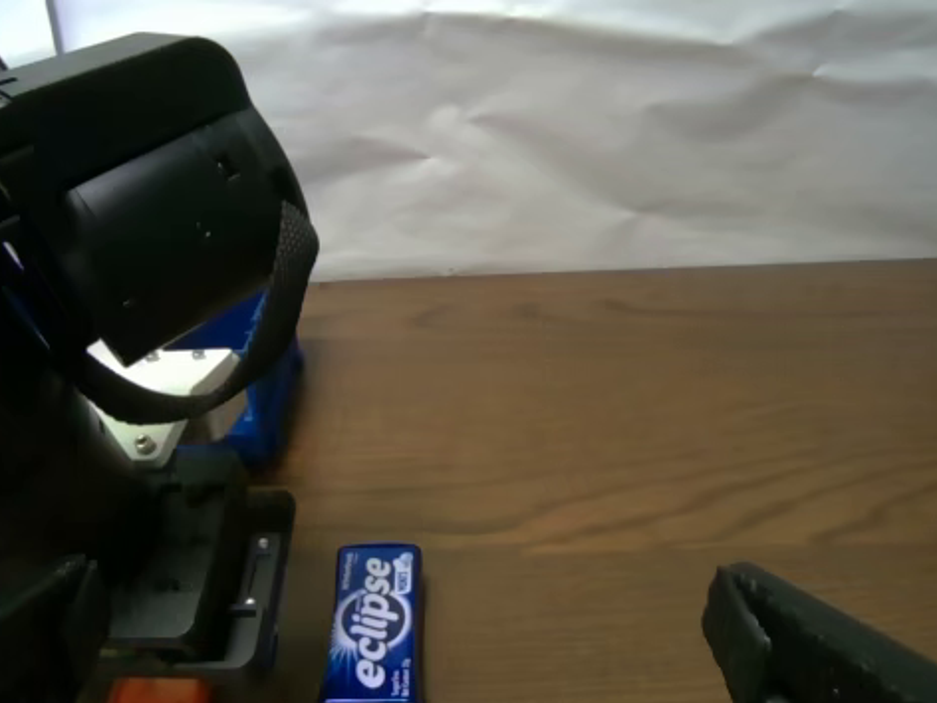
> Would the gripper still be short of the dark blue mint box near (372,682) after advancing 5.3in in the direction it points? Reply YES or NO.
NO
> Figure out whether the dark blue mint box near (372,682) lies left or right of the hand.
Left, no doubt.
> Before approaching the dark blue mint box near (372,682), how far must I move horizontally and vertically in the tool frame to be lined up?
It's 0.6in to the left and 5.7in down in the gripper's frame.
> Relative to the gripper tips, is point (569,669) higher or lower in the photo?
Point (569,669) is lower in the photo.
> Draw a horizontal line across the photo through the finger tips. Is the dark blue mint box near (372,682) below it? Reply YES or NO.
YES.
